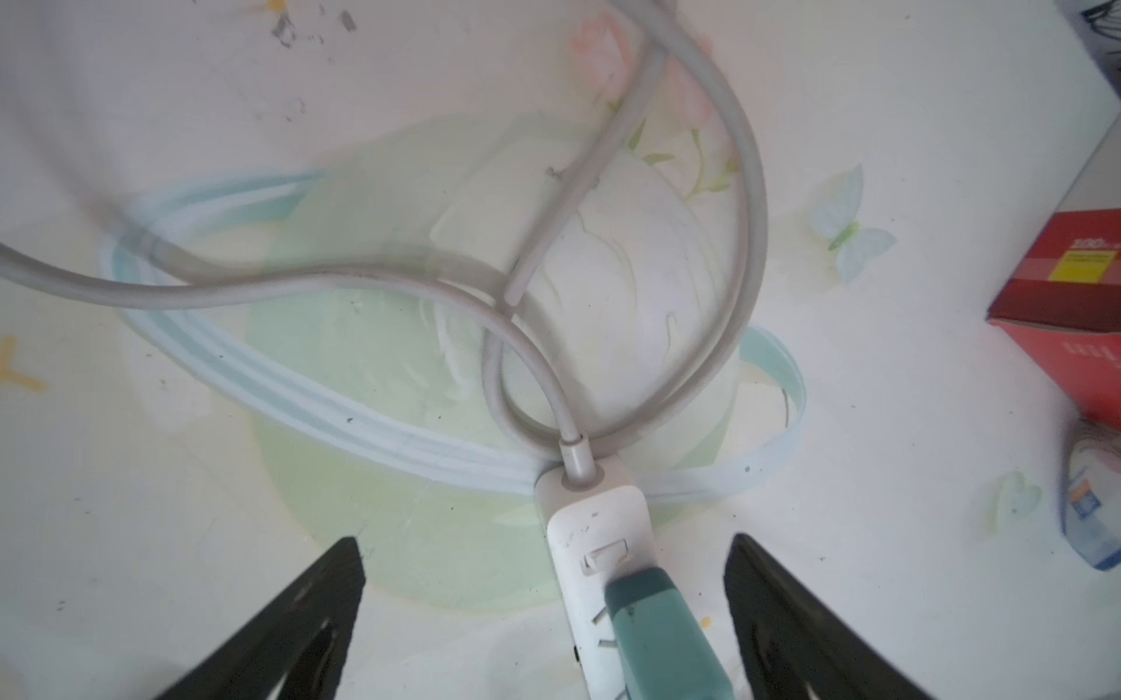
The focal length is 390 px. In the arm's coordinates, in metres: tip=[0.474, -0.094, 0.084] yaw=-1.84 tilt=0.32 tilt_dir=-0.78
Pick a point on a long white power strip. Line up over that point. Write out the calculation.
Long white power strip: at (566, 533)
Going straight down, the gripper lands at: (522, 439)
Offset right in the picture: about 0.014 m
Offset up in the picture: about -0.027 m
Picture right, in the arm's axes = (cos(yaw), sin(yaw)) = (cos(-1.84), sin(-1.84)) = (-0.266, -0.964)
Picture up, in the arm's axes = (-sin(yaw), cos(yaw)) = (0.964, -0.266)
Move = offset right * picture right + offset up * picture up = 0.014 * (-0.266, -0.964) + (-0.027) * (0.964, -0.266) = (-0.030, -0.006) m
New position = tip + move = (0.474, -0.094) + (-0.030, -0.006) = (0.444, -0.100) m
Length of the move = sqrt((-0.030)^2 + (-0.006)^2) = 0.031 m
Lined up to begin with (within 0.02 m)? 0.031 >= 0.02, so no
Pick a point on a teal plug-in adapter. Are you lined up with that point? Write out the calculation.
Teal plug-in adapter: at (656, 635)
Going straight down, the gripper lands at: (522, 439)
Offset right in the picture: about 0.039 m
Offset up in the picture: about -0.047 m
Picture right, in the arm's axes = (cos(yaw), sin(yaw)) = (cos(-1.84), sin(-1.84)) = (-0.266, -0.964)
Picture up, in the arm's axes = (-sin(yaw), cos(yaw)) = (0.964, -0.266)
Move = offset right * picture right + offset up * picture up = 0.039 * (-0.266, -0.964) + (-0.047) * (0.964, -0.266) = (-0.056, -0.025) m
New position = tip + move = (0.474, -0.094) + (-0.056, -0.025) = (0.418, -0.119) m
Length of the move = sqrt((-0.056)^2 + (-0.025)^2) = 0.061 m
Lined up (within 0.02 m)? 0.061 >= 0.02, so no
